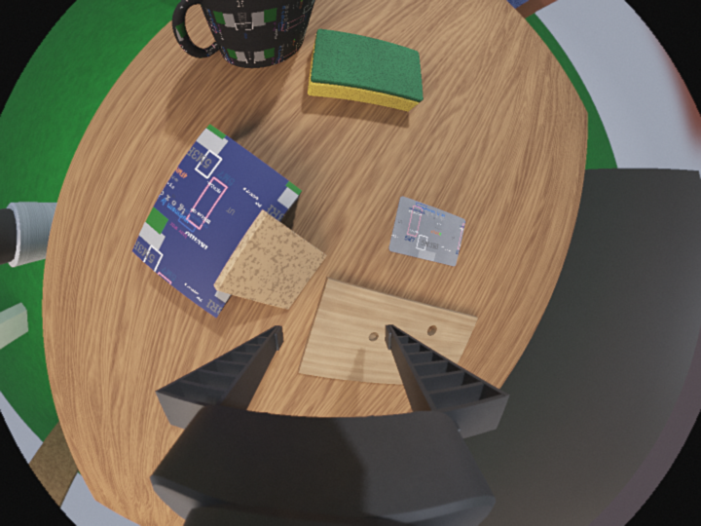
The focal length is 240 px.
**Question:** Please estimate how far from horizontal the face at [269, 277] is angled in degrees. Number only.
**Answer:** 42

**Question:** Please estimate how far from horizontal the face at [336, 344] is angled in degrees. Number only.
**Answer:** 0

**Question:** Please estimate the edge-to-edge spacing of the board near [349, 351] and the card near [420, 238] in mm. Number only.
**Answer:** 40

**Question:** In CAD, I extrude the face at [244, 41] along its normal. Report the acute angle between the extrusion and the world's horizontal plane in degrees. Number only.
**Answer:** 3

